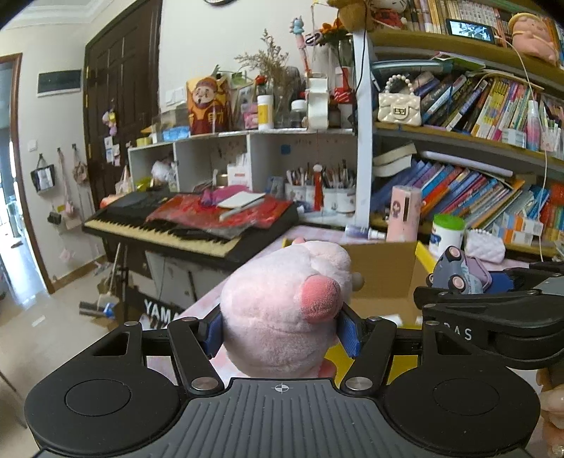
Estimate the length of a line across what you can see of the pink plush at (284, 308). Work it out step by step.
True size ≈ 5.6 cm
Opposite edges: (221, 310), (341, 307)
Size in pixels = √((341 − 221)² + (310 − 307)²) = 120 px
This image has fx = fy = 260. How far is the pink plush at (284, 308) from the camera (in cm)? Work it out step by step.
Distance = focal length × true size / size in pixels = 260 × 5.6 / 120 = 12.1 cm
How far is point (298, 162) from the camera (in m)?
1.06
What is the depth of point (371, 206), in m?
0.79
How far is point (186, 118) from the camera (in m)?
1.01
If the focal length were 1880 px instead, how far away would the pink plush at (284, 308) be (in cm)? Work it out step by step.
Distance = focal length × true size / size in pixels = 1880 × 5.6 / 120 = 87.7 cm
